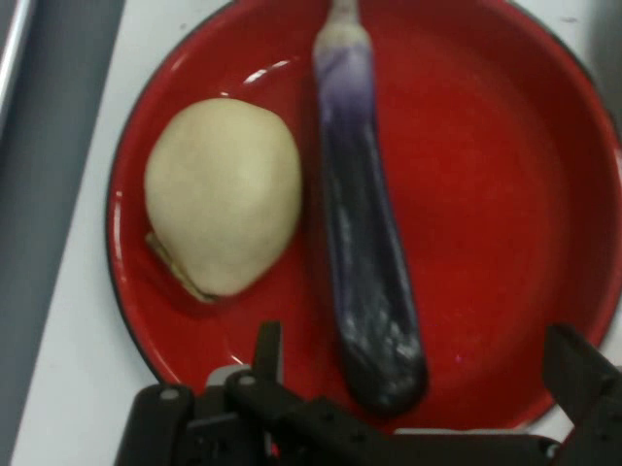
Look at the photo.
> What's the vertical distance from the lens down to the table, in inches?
11.7 inches
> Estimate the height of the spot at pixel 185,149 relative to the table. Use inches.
2.4 inches
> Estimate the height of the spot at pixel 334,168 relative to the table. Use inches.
1.3 inches
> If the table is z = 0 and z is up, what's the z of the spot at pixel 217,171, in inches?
2.5 inches
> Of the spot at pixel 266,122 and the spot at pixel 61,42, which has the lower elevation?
the spot at pixel 61,42
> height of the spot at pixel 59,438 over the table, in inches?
0.0 inches
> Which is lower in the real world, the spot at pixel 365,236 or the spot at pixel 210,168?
the spot at pixel 365,236
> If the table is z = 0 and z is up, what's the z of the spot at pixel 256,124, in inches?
2.2 inches
